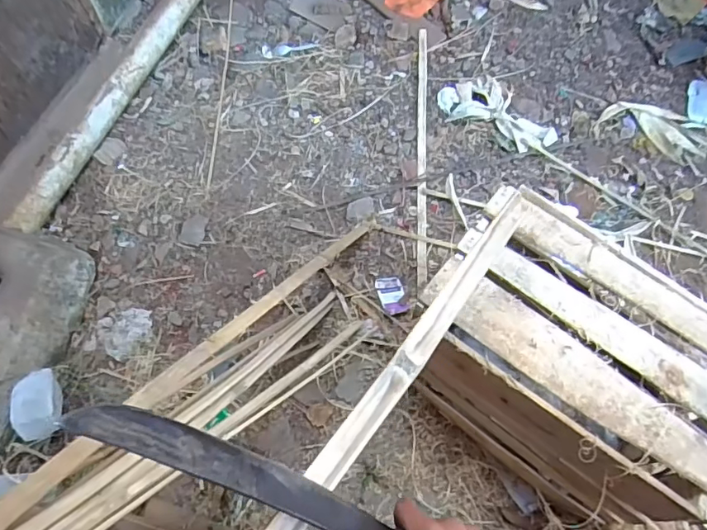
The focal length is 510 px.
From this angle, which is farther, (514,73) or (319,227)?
(514,73)

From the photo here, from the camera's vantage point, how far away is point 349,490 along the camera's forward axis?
108.8 cm

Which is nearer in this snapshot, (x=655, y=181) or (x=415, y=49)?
(x=655, y=181)

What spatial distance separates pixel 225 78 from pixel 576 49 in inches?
45.74

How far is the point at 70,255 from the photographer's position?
125.1cm

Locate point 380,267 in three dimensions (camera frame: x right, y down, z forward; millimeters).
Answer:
(70, 5, 1327)

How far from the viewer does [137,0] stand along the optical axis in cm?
160.9

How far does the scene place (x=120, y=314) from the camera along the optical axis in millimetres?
1272

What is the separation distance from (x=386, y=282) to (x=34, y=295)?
2.664 feet

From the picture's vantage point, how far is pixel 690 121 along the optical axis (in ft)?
5.33

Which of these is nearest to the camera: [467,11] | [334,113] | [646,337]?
[646,337]

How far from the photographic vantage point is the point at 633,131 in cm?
156.7

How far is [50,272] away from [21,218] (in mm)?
214

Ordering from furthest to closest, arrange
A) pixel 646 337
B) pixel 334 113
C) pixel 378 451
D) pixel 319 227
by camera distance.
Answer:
pixel 334 113 > pixel 319 227 > pixel 378 451 > pixel 646 337

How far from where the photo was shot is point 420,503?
106.6 cm

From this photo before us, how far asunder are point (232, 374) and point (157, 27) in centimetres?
124.5

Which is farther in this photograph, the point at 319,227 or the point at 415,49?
the point at 415,49

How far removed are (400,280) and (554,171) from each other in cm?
57.3

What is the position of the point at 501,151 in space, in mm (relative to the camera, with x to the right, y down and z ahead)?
(440, -337, 1512)

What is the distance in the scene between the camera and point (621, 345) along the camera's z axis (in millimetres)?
819

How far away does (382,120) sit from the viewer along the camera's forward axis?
1.54 metres

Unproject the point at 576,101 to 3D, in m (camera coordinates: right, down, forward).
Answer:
(0.707, -0.520, 1.613)

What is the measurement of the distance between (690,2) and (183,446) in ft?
7.38
